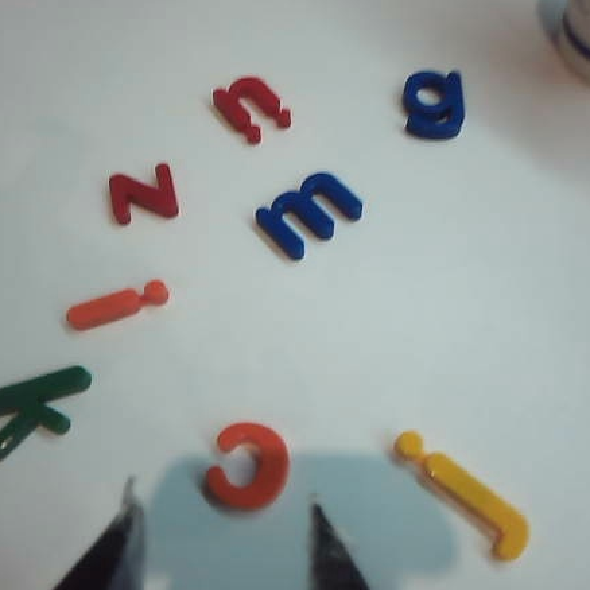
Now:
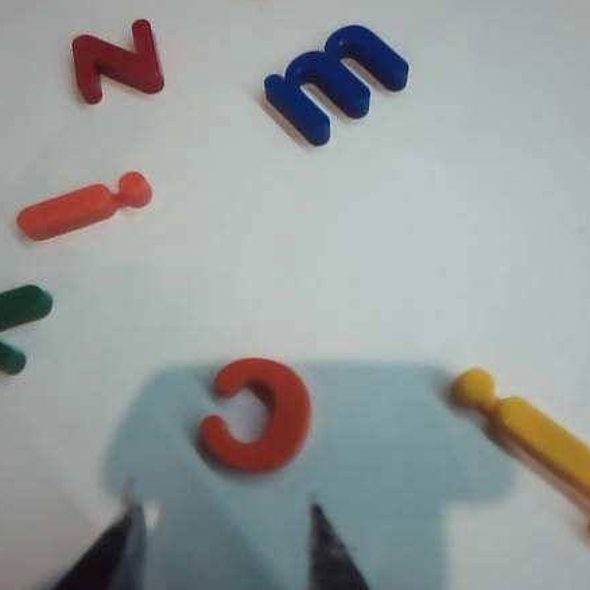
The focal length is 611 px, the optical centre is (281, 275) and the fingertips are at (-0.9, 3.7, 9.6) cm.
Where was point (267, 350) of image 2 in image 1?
[256, 416]
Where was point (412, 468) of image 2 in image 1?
[364, 505]
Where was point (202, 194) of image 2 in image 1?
[208, 296]
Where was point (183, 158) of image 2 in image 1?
[193, 268]
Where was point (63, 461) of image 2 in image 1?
[100, 501]
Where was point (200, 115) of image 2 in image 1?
[206, 235]
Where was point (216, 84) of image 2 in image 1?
[218, 212]
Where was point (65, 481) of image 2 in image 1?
[100, 516]
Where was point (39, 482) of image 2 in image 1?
[81, 517]
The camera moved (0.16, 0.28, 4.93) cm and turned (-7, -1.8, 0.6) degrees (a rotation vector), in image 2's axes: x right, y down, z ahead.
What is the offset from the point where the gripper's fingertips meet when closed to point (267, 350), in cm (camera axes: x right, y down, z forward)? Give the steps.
Match in image 1: (256, 416)
Lens distortion: small, but the parallax is too slight for a reliable depth
Depth by eye ≈ 13.8 cm
Right of the camera = (x − centre x) × depth / focal length = (267 − 281) × 13.8 / 611 = -0.3 cm
Down from the camera = (y − centre y) × depth / focal length = (350 − 275) × 13.8 / 611 = 1.7 cm
Offset = (right, down, depth) − fingertips = (-0.3, 1.7, 13.8) − (-0.9, 3.7, 9.6) = (0.6, -2.0, 4.2) cm
If I closed now, would that point be between the fingertips? no
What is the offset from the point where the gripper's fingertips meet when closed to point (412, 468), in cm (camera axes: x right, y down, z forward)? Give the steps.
Match in image 1: (364, 505)
Lens distortion: small
Corrected for the turn = (364, 505) rotated by (7, 1.8, -0.6) degrees = (382, 423)
Shift in y = 423 − 468 = -45 px
Pixels from centre = 423 − 275 = 148 px
Depth = (focal length × move down − pixels from centre × move ahead) / shift = (611 × 0.28 − 148 × 4.93) / (-45) = (171.08 − 729.64) / (-45) = -558.56 / (-45) = 12.4 cm
Right of the camera = (x − centre x) × depth / focal length = (412 − 281) × 12.4 / 611 = 2.7 cm
Down from the camera = (y − centre y) × depth / focal length = (468 − 275) × 12.4 / 611 = 3.9 cm
Offset = (right, down, depth) − fingertips = (2.7, 3.9, 12.4) − (-0.9, 3.7, 9.6) = (3.6, 0.2, 2.8) cm
If I closed now, would that point be between the fingertips? no
